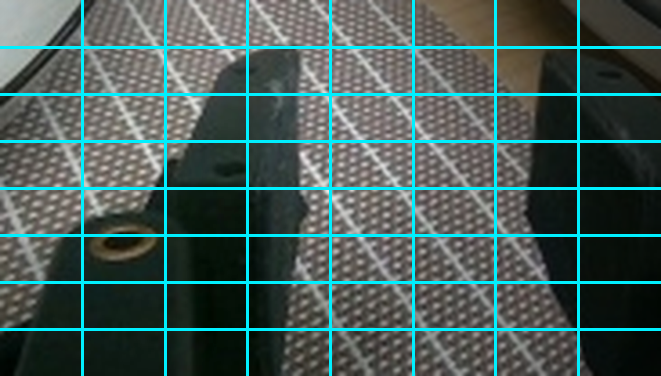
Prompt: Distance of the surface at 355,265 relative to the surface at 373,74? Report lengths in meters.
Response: 0.047 m.

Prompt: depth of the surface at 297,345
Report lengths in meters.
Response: 0.131 m.

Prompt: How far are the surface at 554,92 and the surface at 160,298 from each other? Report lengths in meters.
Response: 0.054 m.

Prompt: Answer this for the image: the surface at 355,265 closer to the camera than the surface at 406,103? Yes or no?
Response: Yes.

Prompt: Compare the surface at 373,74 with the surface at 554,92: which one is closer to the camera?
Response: The surface at 554,92.

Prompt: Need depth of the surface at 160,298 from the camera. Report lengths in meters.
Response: 0.063 m.

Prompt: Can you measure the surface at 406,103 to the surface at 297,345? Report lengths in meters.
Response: 0.059 m.

